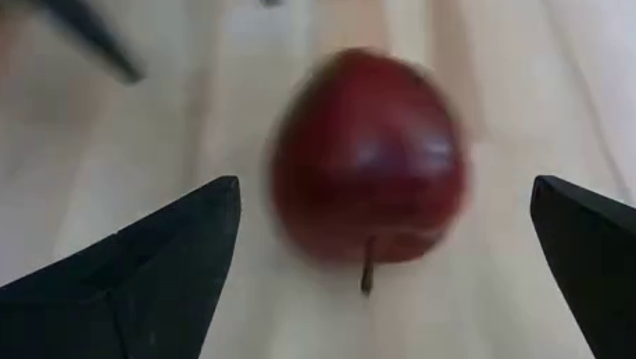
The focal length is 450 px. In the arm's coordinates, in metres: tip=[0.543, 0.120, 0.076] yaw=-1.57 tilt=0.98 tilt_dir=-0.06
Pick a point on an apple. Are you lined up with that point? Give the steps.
Apple: at (370, 160)
Going straight down, the gripper lands at: (376, 259)
Error right in the picture ~ -0.005 m
Error up in the picture ~ 0.018 m
Picture right, in the arm's axes = (cos(yaw), sin(yaw)) = (cos(-1.57), sin(-1.57)) = (0.001, -1.000)
Picture up, in the arm's axes = (-sin(yaw), cos(yaw)) = (1.000, 0.001)
Move = error right * picture right + error up * picture up = -0.005 * (0.001, -1.000) + 0.018 * (1.000, 0.001) = (0.018, 0.005) m
Goal = tip + move = (0.543, 0.120) + (0.018, 0.005) = (0.561, 0.125) m
Distance to move = sqrt(0.018**2 + 0.005**2) = 0.019 m
Lined up (within 0.02 m)? 0.019 < 0.02, so yes
